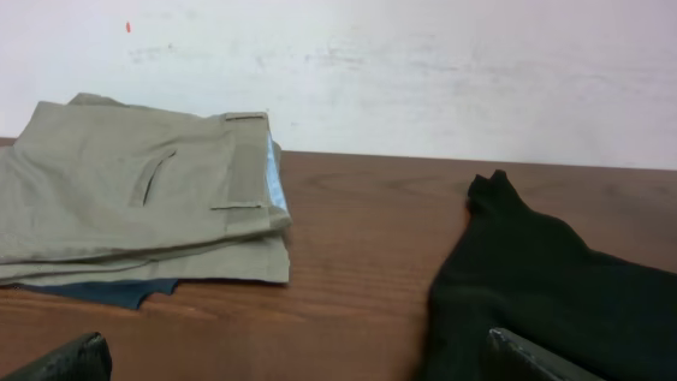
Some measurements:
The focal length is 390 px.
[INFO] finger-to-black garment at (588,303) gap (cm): 37.8
